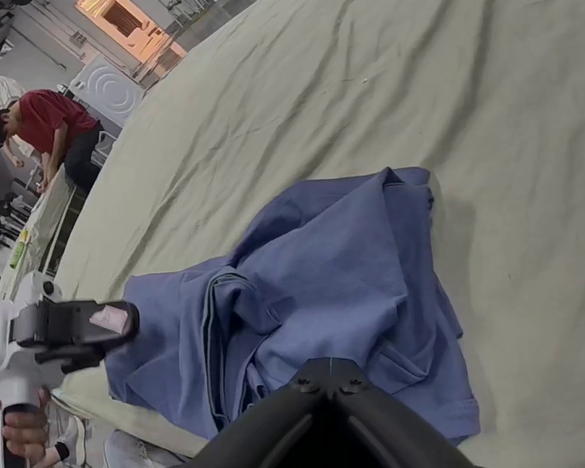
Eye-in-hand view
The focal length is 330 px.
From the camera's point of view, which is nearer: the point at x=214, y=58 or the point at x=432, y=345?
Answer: The point at x=432, y=345.
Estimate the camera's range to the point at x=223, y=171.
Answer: 42.6 centimeters.
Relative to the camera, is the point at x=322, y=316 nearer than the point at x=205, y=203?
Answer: Yes.
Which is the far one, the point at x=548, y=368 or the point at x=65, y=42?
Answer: The point at x=65, y=42.
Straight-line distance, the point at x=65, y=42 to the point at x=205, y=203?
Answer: 851.9 centimeters.
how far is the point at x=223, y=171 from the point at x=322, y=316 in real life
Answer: 29.6 centimeters.
